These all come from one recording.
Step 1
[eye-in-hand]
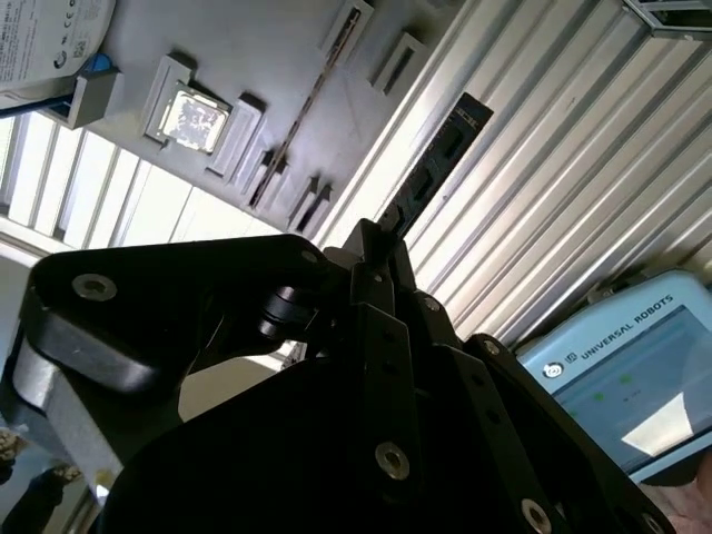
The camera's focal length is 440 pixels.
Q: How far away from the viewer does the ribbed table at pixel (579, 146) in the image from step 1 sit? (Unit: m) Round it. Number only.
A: 0.30
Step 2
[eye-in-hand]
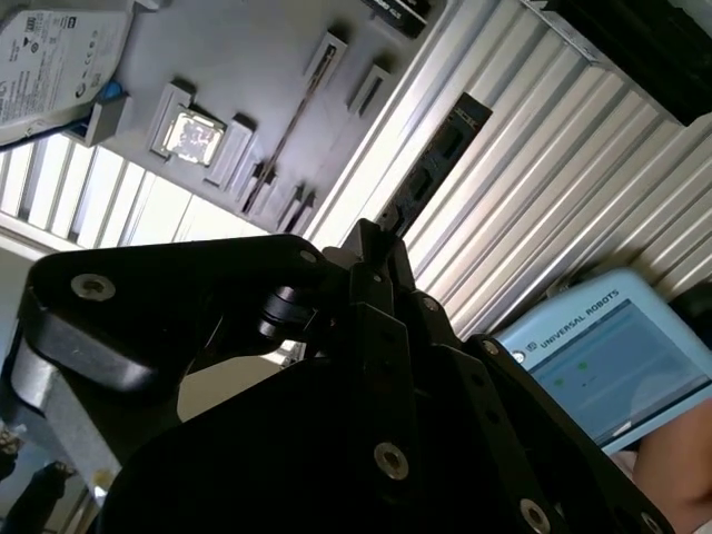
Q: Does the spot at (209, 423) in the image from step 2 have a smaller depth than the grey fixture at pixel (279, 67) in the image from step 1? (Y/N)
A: Y
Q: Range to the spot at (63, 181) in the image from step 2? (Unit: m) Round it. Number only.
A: 0.35
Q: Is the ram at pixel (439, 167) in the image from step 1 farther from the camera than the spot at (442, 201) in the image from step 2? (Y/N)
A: N
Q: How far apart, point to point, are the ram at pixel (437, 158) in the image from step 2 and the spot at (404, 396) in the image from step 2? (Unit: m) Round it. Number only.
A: 0.08
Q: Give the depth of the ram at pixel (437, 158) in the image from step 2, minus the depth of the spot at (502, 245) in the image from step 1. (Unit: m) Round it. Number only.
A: -0.21
